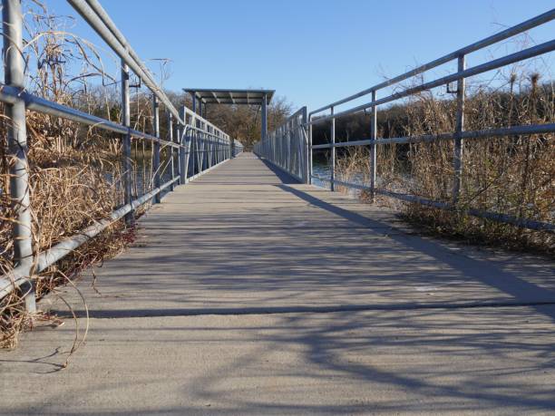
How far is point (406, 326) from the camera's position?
1796mm

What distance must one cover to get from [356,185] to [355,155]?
165 centimetres

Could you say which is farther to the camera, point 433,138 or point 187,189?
point 187,189

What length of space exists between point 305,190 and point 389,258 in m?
4.49

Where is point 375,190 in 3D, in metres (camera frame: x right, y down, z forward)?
(0.97, -0.17, 4.93)

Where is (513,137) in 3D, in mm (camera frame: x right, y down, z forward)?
(1414, -423, 2980)

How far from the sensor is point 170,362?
152 cm

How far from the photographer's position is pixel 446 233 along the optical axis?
11.4ft

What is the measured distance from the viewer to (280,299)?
207 centimetres

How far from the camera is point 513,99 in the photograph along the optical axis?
9.85ft

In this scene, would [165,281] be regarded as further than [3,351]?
Yes

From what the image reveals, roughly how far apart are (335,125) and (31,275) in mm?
6215

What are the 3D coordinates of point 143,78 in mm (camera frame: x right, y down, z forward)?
(-1009, -978, 3758)

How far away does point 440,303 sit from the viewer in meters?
2.03

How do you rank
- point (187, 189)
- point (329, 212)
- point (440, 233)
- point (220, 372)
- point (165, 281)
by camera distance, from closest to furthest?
point (220, 372) → point (165, 281) → point (440, 233) → point (329, 212) → point (187, 189)

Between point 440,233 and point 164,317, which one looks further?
point 440,233

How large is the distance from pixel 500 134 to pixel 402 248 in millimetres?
890

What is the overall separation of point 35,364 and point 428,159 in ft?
10.2

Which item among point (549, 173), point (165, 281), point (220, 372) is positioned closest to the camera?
point (220, 372)

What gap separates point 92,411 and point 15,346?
1.62 feet

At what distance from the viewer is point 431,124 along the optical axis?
3.80 metres

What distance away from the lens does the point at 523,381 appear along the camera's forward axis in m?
1.41

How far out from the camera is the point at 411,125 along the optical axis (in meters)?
4.18
